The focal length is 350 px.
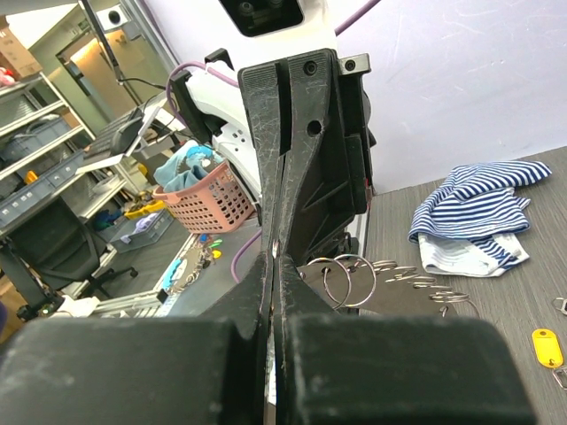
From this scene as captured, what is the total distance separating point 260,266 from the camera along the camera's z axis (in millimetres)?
122

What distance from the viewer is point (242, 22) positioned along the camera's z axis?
207 millimetres

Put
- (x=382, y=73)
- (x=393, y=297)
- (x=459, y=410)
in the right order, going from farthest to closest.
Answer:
(x=382, y=73), (x=393, y=297), (x=459, y=410)

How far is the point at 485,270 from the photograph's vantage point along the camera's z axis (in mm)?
488

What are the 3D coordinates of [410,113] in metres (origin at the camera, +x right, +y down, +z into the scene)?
(0.275, -0.215, 0.723)

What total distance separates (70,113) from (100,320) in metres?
4.809

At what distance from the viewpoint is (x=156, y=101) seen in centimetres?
79.6

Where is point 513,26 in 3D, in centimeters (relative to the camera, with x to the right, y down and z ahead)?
(40.0, -32.5, 58.7)

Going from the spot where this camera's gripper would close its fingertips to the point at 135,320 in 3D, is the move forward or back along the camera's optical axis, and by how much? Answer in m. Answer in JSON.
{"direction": "back", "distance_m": 0.115}

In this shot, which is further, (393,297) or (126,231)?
(126,231)

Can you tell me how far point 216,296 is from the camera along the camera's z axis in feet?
2.544

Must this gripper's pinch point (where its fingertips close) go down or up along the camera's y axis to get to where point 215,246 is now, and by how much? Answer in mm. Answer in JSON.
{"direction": "down", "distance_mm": 66}

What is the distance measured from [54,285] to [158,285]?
7.768 ft

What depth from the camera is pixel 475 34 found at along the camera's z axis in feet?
1.996

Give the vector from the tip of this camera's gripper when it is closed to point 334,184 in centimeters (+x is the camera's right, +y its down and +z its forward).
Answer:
(3.6, -3.7, 6.3)

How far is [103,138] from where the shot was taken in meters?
0.872

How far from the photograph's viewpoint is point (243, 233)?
0.951 m

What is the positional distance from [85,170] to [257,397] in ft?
3.270

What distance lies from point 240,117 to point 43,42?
482.5 centimetres

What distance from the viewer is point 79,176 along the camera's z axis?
13.122 feet

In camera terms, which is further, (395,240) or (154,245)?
(154,245)

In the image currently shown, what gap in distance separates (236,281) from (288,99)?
0.623 m

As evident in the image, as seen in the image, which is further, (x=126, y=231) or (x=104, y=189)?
(x=104, y=189)

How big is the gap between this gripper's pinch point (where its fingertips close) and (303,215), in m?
0.041

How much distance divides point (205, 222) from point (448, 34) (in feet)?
2.375

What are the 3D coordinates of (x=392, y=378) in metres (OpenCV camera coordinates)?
(0.010, 0.015, 0.031)

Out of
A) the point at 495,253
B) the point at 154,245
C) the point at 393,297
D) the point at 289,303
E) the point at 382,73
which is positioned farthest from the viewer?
the point at 154,245
